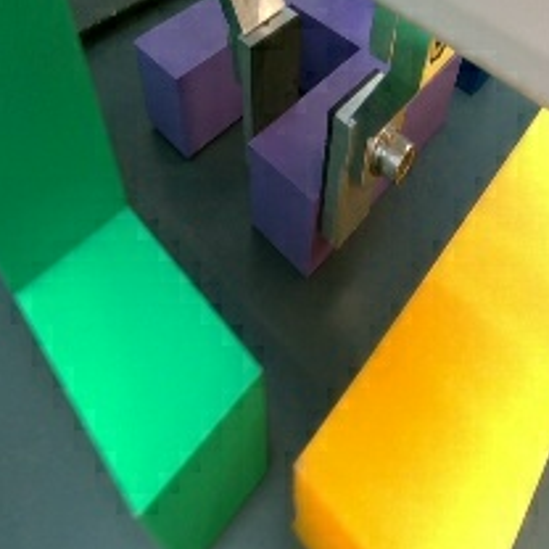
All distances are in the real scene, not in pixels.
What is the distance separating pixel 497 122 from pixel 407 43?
120mm

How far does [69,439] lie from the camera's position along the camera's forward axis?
0.124m

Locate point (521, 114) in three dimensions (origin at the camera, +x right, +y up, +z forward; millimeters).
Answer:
(120, 58, 198)

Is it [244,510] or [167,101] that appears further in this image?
[167,101]

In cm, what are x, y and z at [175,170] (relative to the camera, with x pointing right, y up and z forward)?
(-4.3, 3.4, 18.0)

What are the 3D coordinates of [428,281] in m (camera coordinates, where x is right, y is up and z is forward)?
(0.039, -0.001, 0.104)

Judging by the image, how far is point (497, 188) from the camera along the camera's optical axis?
0.120 m

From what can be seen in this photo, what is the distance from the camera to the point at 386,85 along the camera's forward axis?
0.112 meters

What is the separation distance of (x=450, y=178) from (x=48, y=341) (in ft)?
0.520

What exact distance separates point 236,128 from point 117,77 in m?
0.072

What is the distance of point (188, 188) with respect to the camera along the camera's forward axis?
0.572 feet

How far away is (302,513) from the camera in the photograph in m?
0.096

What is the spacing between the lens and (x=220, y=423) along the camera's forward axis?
0.080m

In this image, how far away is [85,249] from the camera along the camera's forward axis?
0.099 metres

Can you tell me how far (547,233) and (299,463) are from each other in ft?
0.274

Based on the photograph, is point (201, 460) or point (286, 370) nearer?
point (201, 460)

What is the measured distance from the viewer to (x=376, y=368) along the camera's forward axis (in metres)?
0.093

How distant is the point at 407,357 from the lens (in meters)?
0.094

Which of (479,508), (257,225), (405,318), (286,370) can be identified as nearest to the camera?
(479,508)

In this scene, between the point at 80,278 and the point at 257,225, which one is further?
the point at 257,225

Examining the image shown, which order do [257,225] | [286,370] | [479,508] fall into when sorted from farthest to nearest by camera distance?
[257,225] → [286,370] → [479,508]
